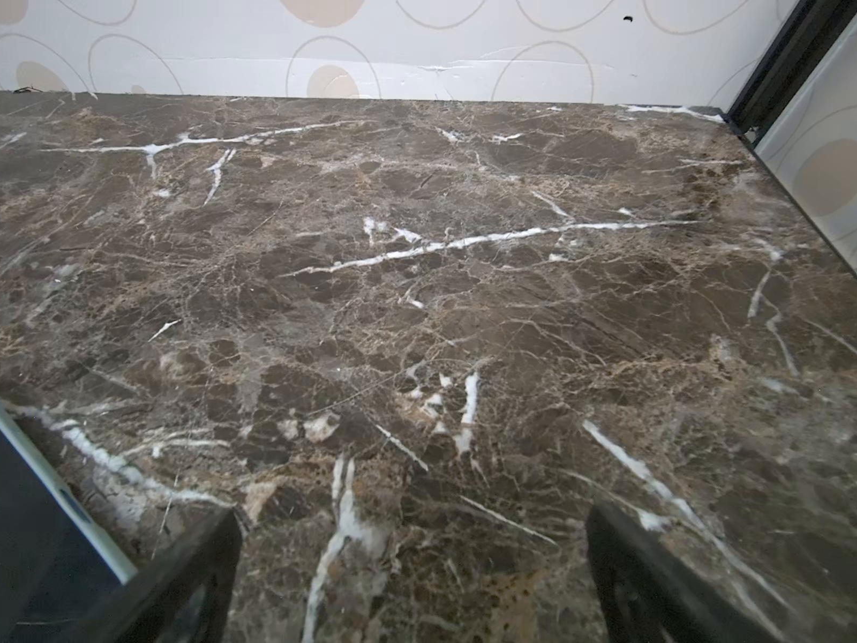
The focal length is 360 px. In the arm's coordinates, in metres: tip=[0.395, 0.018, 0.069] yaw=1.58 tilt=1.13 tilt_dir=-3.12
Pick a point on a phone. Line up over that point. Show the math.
Phone: pixel (11, 563)
Spot straight below the gripper: (412, 555)
Error right in the picture ≈ -0.152 m
Error up in the picture ≈ -0.002 m
Picture right, in the arm's axes = (cos(yaw), sin(yaw)) = (cos(1.58), sin(1.58)) = (-0.009, 1.000)
Picture up, in the arm's axes = (-sin(yaw), cos(yaw)) = (-1.000, -0.009)
Move = error right · picture right + error up · picture up = -0.152 · (-0.009, 1.000) + (-0.002) · (-1.000, -0.009) = (0.003, -0.152) m
Goal = tip + move = (0.395, 0.018) + (0.003, -0.152) = (0.398, -0.134) m
Length of the move = √(0.003² + (-0.152)²) = 0.152 m
Lined up before moving (within 0.02 m)? 0.152 ≥ 0.02, so no
